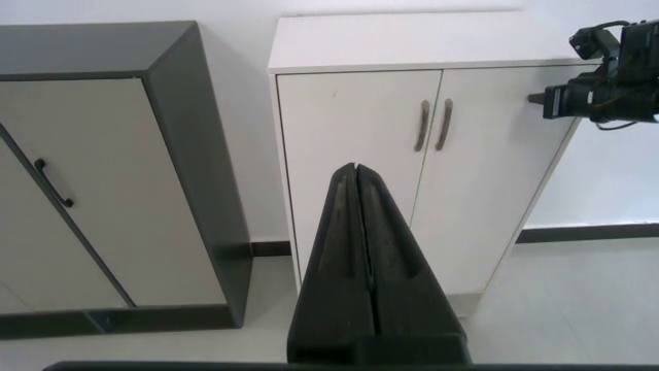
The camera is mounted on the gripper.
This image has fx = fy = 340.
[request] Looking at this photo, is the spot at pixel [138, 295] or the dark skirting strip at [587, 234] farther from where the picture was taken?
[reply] The dark skirting strip at [587, 234].
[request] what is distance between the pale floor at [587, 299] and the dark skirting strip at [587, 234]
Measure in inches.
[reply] 10.1 in.
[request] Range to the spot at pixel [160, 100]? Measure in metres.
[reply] 0.506 m.
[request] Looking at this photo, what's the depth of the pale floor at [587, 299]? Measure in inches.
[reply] 40.5 in.
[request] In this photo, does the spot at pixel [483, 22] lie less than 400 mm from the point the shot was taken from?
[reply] Nope.
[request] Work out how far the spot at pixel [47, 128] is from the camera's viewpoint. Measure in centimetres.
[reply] 52.1 cm.
